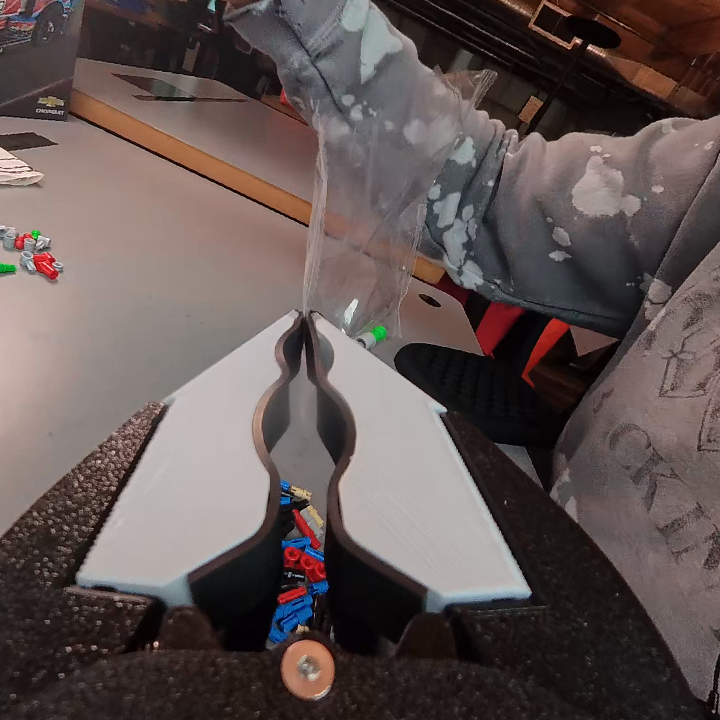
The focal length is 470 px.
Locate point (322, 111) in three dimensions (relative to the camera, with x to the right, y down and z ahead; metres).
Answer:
(-0.034, -0.200, 0.380)

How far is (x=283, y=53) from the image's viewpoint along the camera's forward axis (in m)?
0.350

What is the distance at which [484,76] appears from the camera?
0.944ft

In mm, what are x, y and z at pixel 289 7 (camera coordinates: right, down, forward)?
(-52, -244, 325)

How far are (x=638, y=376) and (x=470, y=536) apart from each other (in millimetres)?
336

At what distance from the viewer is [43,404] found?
226 millimetres

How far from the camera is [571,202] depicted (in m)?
0.425

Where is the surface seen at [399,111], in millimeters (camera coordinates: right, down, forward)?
(27, -196, 381)

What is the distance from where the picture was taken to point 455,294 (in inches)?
43.10

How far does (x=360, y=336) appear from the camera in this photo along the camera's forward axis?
15.6 cm

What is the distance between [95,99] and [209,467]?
2.531 ft

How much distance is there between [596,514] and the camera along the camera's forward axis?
1.136 feet

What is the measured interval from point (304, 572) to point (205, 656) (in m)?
0.184

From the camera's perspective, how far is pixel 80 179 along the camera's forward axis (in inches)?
18.63

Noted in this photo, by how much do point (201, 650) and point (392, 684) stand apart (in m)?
0.022

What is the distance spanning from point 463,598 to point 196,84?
1565mm

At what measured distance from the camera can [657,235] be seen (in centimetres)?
39.7
